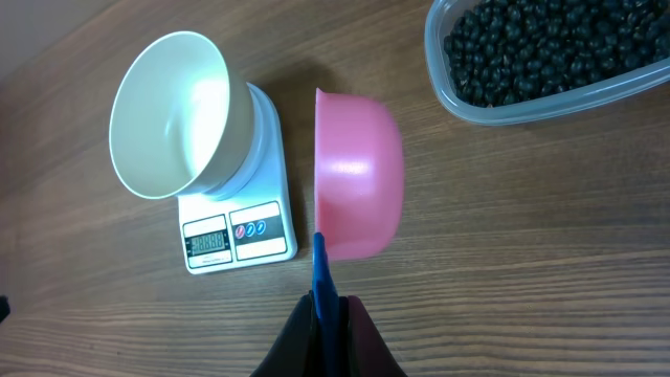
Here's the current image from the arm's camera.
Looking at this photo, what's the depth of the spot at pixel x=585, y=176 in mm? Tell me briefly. 262 millimetres from the camera.
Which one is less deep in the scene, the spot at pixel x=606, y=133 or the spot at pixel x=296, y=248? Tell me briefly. The spot at pixel x=606, y=133, I think.
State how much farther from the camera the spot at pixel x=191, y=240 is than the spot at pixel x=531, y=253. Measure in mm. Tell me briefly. Around 133 millimetres, I think.
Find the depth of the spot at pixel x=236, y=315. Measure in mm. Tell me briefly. Approximately 387 millimetres.
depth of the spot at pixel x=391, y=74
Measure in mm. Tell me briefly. Roughly 342 millimetres.
